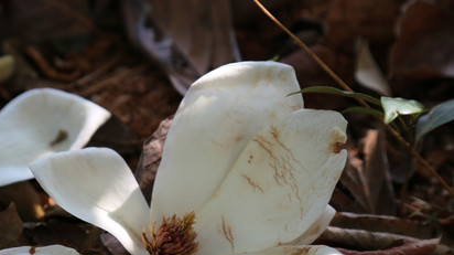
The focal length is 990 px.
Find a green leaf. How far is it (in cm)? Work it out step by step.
Pixel: (339, 93)
Endpoints: (289, 94), (379, 101)
Apparent span = √((379 - 289)² + (101 - 94)²) = 90 px
Real span ≈ 3.9 cm
Depth = focal length × real span / apparent span = 990 × 3.9 / 90 = 42.9 cm
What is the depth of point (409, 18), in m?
0.55
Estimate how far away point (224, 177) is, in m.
0.44
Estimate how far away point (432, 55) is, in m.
0.55
